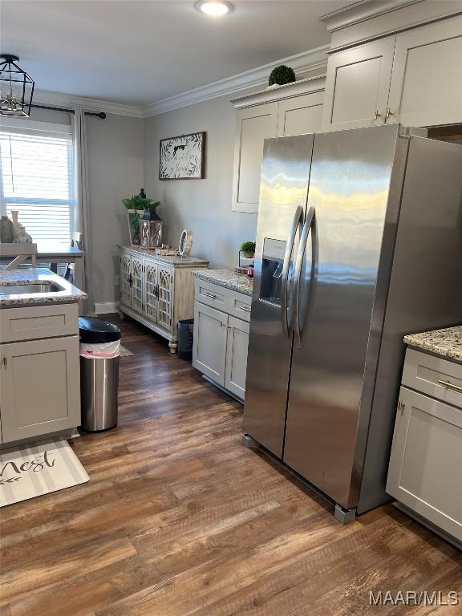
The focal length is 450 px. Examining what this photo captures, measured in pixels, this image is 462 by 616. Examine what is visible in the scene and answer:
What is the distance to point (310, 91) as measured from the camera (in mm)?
2771

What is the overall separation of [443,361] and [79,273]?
11.9ft

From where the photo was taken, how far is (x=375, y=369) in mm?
2029

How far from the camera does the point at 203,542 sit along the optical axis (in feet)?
6.54

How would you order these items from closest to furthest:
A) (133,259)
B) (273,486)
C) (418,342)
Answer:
(418,342) < (273,486) < (133,259)

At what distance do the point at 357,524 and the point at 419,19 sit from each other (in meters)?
2.41

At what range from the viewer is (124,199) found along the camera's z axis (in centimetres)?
572

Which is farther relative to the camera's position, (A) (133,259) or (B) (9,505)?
(A) (133,259)

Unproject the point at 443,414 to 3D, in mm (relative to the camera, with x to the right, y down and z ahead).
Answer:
(924, 461, 1938)

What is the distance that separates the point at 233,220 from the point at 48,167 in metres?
2.45

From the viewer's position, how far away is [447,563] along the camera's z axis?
195 centimetres

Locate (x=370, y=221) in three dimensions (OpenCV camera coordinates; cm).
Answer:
(59, -37, 190)

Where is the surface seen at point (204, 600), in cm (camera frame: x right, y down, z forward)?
(-10, 111, 170)

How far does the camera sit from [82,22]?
2.90 m

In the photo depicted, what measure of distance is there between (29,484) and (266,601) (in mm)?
1346

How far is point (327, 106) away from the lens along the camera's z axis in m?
2.56

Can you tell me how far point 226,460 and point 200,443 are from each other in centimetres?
24

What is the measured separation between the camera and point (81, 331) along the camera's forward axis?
110 inches

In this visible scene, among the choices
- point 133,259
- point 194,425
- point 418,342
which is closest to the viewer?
point 418,342

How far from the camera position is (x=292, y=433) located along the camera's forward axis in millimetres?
2436

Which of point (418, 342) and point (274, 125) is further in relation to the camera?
point (274, 125)

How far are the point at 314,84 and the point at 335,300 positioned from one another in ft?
4.85
